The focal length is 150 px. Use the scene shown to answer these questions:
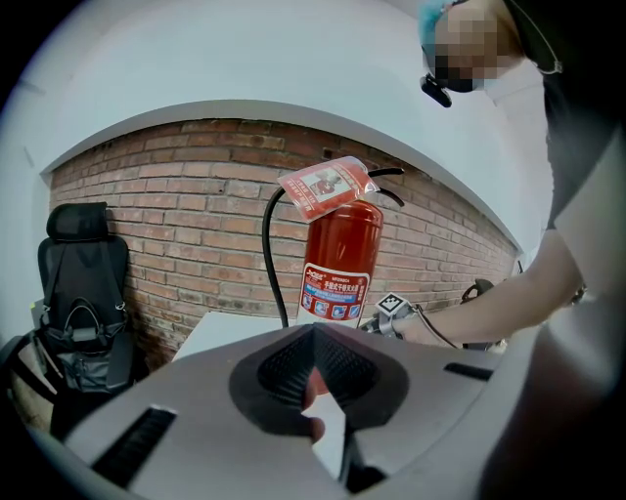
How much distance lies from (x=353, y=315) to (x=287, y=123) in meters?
0.614

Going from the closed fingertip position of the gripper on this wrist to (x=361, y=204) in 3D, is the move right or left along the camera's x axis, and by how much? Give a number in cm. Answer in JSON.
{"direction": "right", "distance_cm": 6.4}

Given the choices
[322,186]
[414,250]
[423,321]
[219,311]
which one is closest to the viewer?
[322,186]

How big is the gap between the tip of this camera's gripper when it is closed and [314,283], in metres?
0.119

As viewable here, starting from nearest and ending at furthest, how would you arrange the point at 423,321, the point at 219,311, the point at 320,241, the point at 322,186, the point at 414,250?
the point at 322,186 → the point at 320,241 → the point at 423,321 → the point at 219,311 → the point at 414,250

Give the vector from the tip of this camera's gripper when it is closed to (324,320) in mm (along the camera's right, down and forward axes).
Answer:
(12, 59, 114)

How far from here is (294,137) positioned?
438 mm

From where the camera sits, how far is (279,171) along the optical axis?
45.4cm

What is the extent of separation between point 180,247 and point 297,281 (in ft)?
1.488

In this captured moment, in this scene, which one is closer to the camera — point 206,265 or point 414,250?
point 206,265

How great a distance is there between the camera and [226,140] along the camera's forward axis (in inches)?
15.63

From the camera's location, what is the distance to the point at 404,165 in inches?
20.76

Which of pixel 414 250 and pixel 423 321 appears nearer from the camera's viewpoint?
pixel 423 321

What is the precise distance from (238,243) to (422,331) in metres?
0.574

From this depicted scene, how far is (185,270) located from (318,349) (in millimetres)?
589

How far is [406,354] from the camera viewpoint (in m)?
0.058

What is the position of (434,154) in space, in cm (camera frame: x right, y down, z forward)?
(44.9, -35.6, 38.9)

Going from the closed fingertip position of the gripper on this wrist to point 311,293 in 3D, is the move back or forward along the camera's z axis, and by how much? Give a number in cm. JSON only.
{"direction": "forward", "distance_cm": 12.3}

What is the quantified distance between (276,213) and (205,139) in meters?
0.387

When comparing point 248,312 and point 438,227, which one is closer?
point 248,312

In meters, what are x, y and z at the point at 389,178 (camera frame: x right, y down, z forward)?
(0.318, -0.301, 0.527)

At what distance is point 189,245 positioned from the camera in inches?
17.20

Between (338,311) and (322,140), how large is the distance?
54.8cm

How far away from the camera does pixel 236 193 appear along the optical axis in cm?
44.1

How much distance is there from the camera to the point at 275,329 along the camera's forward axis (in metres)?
0.479

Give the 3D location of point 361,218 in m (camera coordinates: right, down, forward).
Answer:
(0.071, -0.048, 0.203)

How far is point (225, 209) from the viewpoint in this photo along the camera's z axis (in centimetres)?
44.3
